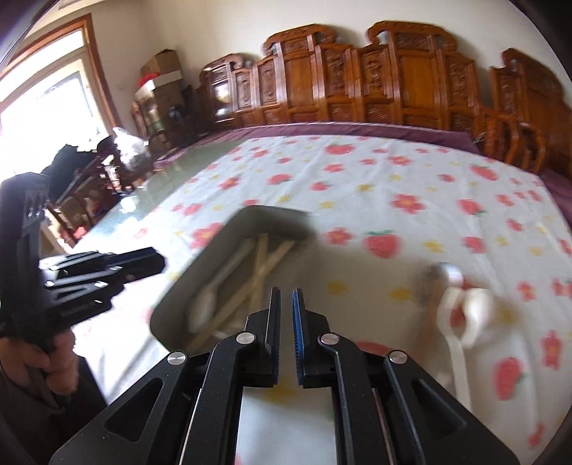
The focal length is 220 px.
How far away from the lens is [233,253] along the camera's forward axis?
0.985 ft

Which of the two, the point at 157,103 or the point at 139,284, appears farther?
the point at 157,103

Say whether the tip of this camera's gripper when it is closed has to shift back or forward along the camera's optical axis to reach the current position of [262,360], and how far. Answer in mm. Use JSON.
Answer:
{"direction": "back", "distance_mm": 59}

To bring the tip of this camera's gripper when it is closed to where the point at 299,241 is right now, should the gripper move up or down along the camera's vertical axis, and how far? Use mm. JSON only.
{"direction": "up", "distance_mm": 36}

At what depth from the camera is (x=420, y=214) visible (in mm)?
291

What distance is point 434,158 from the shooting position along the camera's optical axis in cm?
40.6

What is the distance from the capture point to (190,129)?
5.198 feet

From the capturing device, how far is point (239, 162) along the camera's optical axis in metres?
0.59

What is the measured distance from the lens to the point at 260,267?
0.28 metres

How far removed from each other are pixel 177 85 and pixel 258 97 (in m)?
0.89

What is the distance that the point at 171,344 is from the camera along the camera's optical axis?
202mm

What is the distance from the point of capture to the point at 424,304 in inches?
7.61

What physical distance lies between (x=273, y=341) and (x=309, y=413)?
132 millimetres

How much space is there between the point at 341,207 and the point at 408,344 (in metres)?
0.23

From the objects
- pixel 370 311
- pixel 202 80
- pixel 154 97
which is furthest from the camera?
pixel 202 80

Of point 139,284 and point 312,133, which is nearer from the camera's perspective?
point 139,284

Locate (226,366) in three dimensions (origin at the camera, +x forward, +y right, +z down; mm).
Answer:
(63, -19, 41)

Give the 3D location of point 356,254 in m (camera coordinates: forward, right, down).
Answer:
(0.266, 0.090, 0.017)

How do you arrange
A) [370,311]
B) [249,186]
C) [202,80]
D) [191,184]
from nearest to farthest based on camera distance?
[370,311], [249,186], [191,184], [202,80]

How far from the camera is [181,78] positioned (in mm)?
1420

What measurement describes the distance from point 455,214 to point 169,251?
1.612ft

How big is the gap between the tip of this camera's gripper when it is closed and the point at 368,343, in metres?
0.11

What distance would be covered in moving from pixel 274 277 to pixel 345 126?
3.405 feet

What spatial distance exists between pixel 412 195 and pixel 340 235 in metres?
0.16

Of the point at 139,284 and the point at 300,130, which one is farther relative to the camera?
the point at 300,130

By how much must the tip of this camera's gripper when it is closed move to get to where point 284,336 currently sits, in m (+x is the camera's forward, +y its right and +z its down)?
(0.081, -0.001, 0.060)

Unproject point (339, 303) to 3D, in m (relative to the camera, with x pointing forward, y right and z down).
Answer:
(0.223, 0.058, 0.066)
